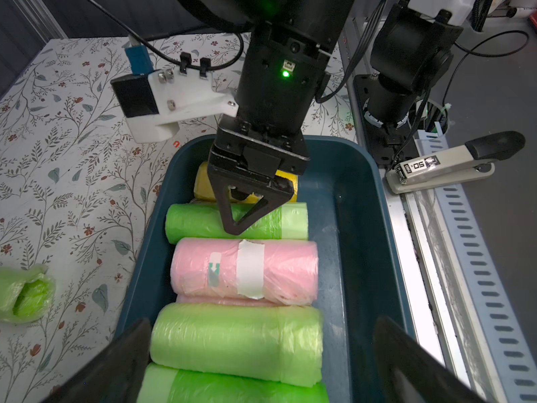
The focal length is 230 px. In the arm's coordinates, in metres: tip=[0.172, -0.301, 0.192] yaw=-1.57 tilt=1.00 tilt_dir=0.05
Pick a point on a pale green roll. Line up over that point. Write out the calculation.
Pale green roll: pixel (169, 385)
Where the gripper would land: (269, 334)
Gap right in the image ≈ -0.077 m
Gap up in the image ≈ -0.032 m
Image right, in the arm's axes = (cos(yaw), sin(yaw)) = (cos(-1.57), sin(-1.57)) = (0.001, -1.000)
Image up, in the arm's axes = (-sin(yaw), cos(yaw)) = (1.000, 0.001)
Move = gap right × image right + gap up × image up = -0.077 × (0.001, -1.000) + (-0.032) × (1.000, 0.001) = (-0.032, 0.077) m
Target = tip + move = (0.172, -0.301) + (-0.032, 0.077) = (0.140, -0.224) m
Length of the move = √((-0.032)² + 0.077²) = 0.083 m
Lined up before the move (within 0.02 m)? 0.083 ≥ 0.02, so no
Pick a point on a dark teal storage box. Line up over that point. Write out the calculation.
Dark teal storage box: pixel (362, 293)
Where the gripper would land: (269, 334)
Gap right in the image ≈ 0.100 m
Gap up in the image ≈ 0.039 m
Image right, in the arm's axes = (cos(yaw), sin(yaw)) = (cos(-1.57), sin(-1.57)) = (0.001, -1.000)
Image up, in the arm's axes = (-sin(yaw), cos(yaw)) = (1.000, 0.001)
Move = gap right × image right + gap up × image up = 0.100 × (0.001, -1.000) + 0.039 × (1.000, 0.001) = (0.039, -0.100) m
Target = tip + move = (0.172, -0.301) + (0.039, -0.100) = (0.211, -0.401) m
Length of the move = √(0.039² + (-0.100)²) = 0.107 m
Lined up before the move (within 0.02 m)? 0.107 ≥ 0.02, so no
